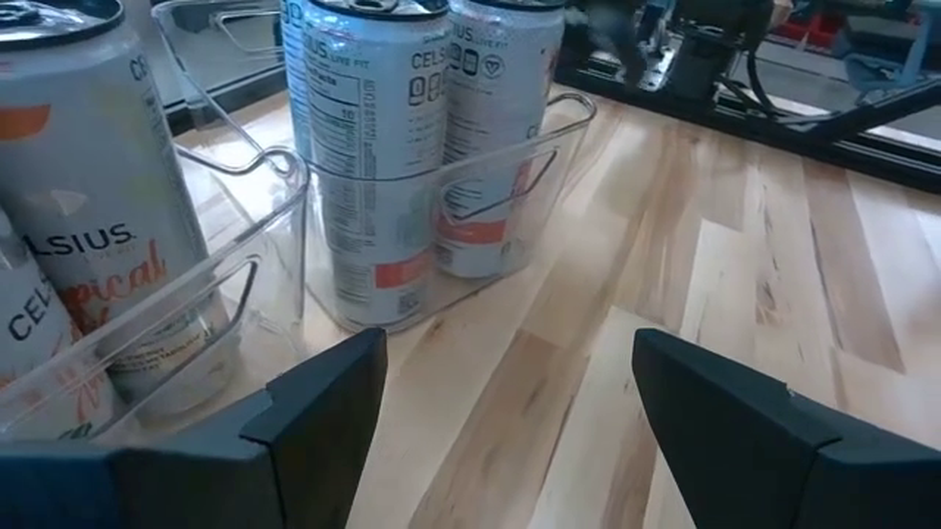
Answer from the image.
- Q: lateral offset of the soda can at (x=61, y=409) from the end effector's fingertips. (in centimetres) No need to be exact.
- Left 14cm.
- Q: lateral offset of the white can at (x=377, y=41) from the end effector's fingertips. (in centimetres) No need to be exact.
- Left 4cm.
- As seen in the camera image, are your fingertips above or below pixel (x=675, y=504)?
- Above.
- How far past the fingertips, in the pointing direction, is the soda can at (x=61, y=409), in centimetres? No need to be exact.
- 3cm.
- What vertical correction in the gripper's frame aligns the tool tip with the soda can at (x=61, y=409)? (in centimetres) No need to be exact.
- Down 4cm.
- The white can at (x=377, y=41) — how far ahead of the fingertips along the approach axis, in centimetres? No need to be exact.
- 8cm.
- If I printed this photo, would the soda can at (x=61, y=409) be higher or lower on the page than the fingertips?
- Lower.
